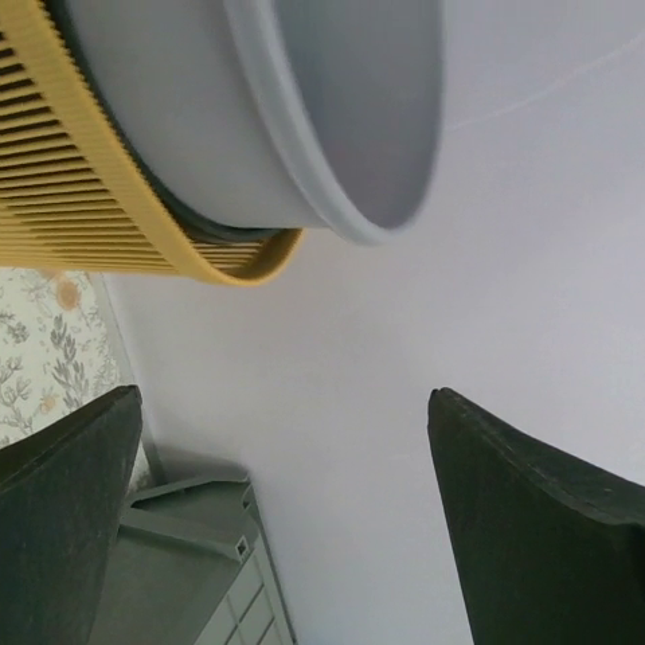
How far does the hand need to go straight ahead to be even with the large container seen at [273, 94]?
9 centimeters along the approach axis.
